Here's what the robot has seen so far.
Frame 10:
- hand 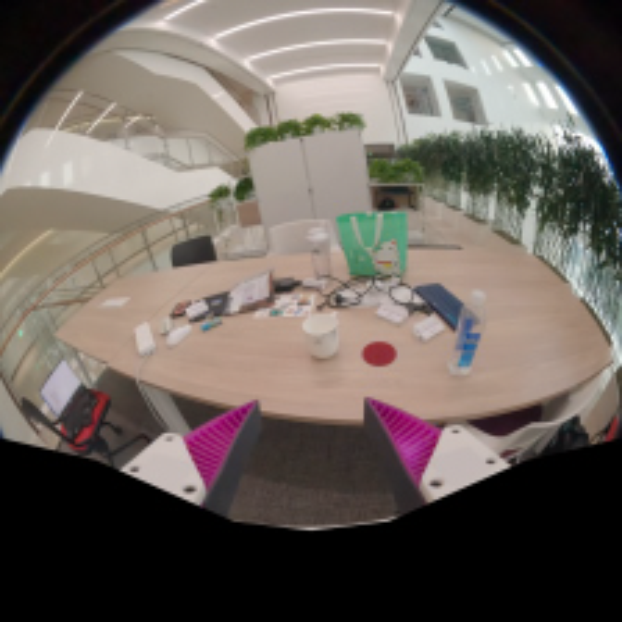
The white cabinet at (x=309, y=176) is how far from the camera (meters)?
The white cabinet at (x=309, y=176) sits about 2.86 m away.

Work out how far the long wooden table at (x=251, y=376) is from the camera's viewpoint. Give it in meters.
I'd estimate 0.62 m.

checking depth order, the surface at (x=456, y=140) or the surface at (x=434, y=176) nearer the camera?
The surface at (x=456, y=140) is nearer the lens.

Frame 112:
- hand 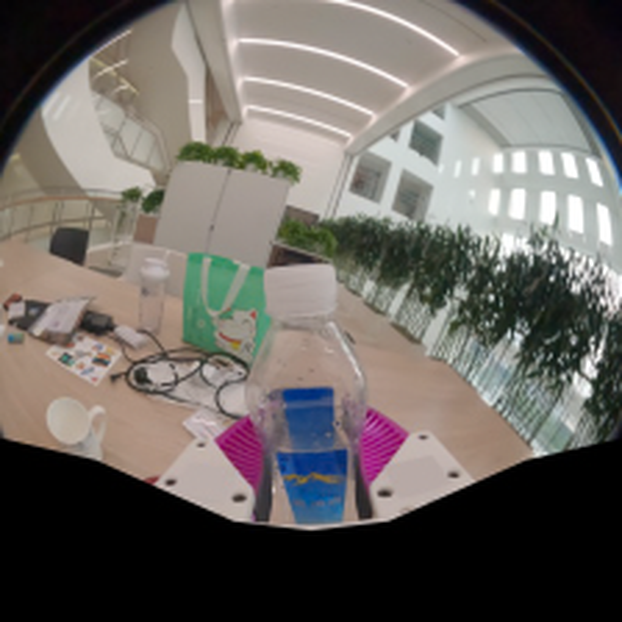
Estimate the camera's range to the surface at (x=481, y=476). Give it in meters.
It's 0.38 m away.

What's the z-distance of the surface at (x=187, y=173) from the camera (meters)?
I'd estimate 2.33 m.

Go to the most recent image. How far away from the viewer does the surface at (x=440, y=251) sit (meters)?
It's roughly 2.53 m from the lens.

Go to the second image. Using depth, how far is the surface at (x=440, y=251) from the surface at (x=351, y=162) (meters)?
Roughly 5.85 m in a straight line.

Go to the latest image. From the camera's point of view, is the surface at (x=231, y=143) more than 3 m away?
Yes

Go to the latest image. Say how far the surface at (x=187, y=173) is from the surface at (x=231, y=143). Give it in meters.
Best guess: 5.34 m.

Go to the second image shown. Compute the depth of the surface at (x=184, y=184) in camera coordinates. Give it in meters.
Maybe 2.37 m.

